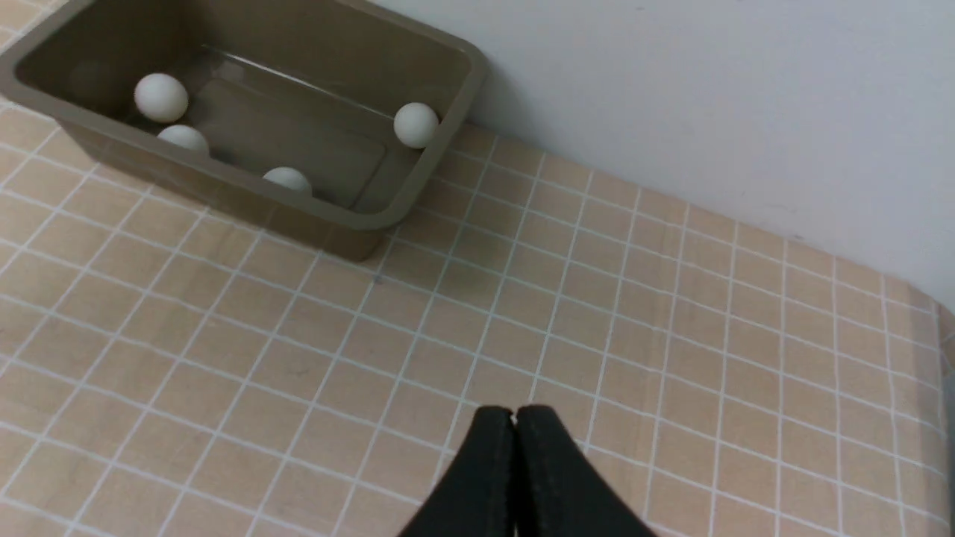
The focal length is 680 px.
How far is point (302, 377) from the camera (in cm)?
47.2
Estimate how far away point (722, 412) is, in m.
0.520
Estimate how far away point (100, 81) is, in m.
0.537
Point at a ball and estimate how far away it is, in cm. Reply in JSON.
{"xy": [160, 95], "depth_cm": 54.4}
